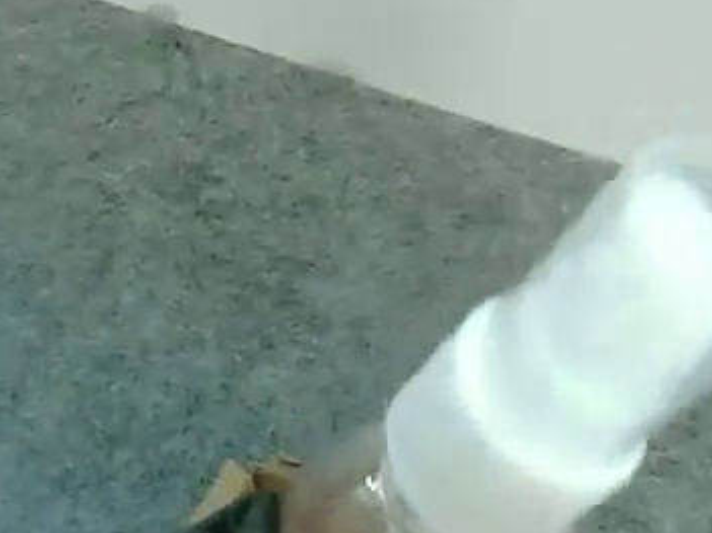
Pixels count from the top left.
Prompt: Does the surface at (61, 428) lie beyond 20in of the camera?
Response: No

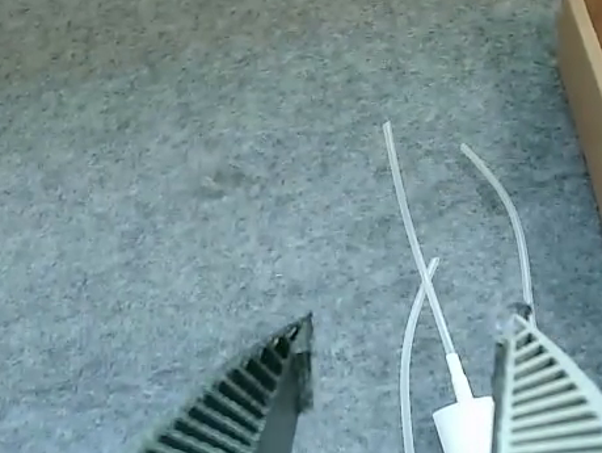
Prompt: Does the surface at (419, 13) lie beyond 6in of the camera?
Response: Yes

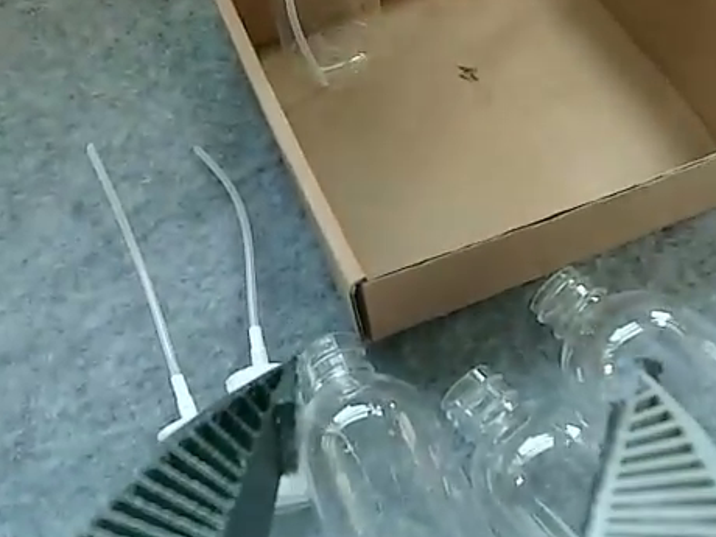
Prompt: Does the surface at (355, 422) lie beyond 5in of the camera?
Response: Yes

